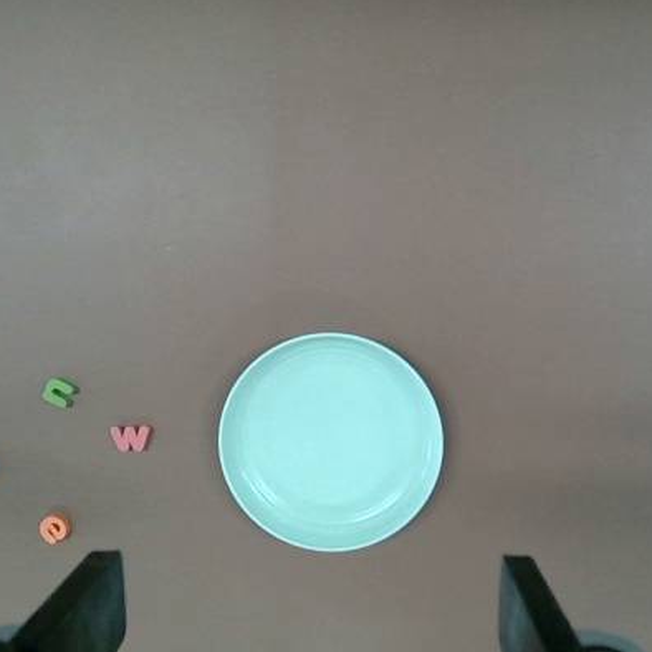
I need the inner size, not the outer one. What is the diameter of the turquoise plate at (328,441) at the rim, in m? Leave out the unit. 0.19
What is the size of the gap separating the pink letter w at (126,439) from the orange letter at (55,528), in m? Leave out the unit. 0.09
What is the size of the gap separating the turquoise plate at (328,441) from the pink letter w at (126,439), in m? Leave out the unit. 0.07
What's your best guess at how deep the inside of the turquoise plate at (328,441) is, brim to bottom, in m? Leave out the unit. 0.02
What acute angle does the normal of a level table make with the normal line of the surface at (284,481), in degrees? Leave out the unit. 3
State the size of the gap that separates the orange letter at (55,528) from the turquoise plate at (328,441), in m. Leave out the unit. 0.17
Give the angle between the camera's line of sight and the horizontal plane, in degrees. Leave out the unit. 82
